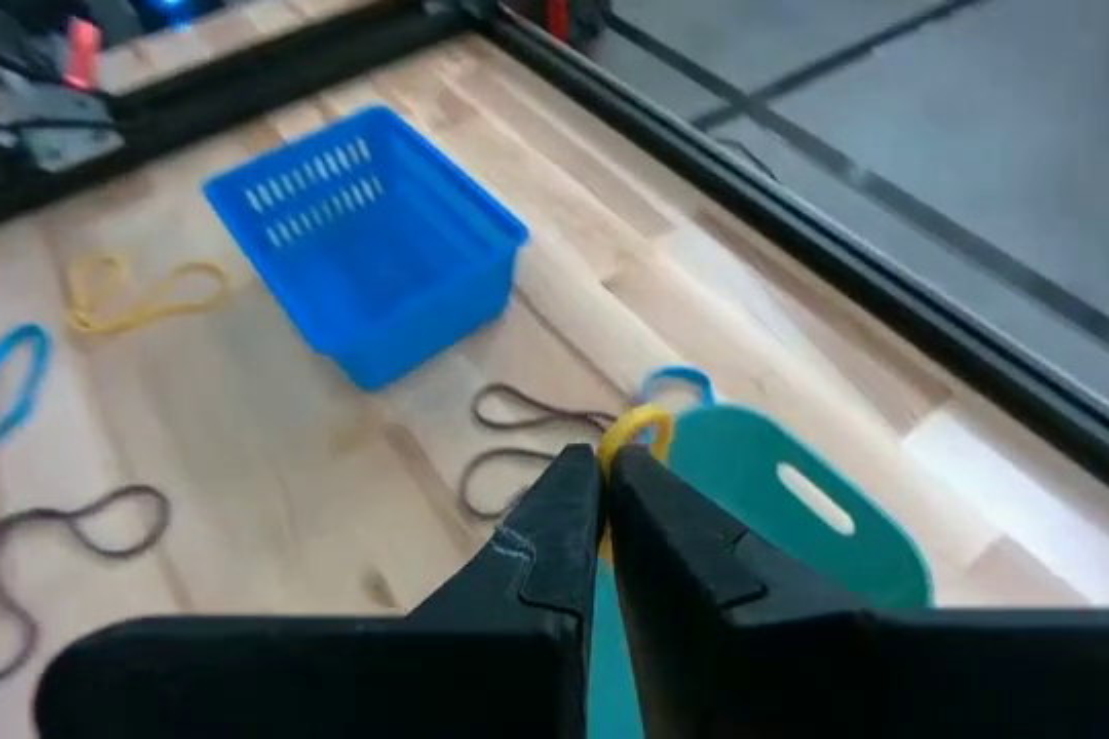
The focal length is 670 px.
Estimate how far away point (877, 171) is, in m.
1.659
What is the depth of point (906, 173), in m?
1.647
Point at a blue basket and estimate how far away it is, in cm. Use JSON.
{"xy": [376, 237], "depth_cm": 40.1}
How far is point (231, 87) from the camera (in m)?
0.492
